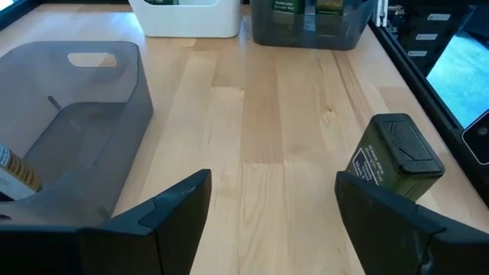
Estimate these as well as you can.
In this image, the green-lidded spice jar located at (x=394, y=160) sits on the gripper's right.
